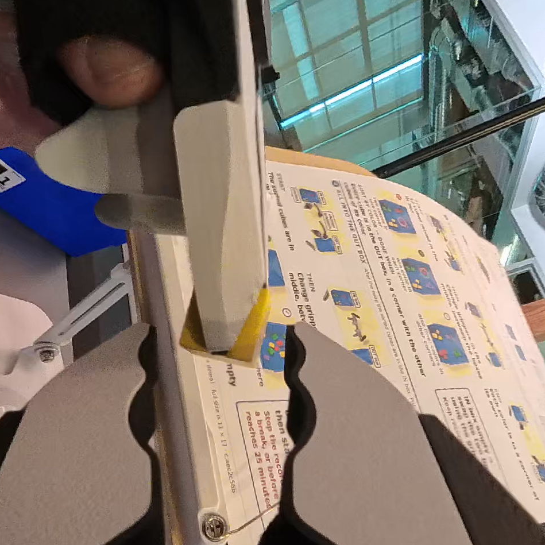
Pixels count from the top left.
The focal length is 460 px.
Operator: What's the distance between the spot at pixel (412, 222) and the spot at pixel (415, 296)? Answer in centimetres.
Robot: 8.0 cm
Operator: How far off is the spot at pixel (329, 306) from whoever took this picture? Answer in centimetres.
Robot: 31.3 cm
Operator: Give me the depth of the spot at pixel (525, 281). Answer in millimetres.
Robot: 4300 mm
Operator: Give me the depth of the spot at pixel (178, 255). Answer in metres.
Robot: 0.271 m
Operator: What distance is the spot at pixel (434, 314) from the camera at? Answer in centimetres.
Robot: 35.8 cm
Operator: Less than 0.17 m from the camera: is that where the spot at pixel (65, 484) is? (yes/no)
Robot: yes
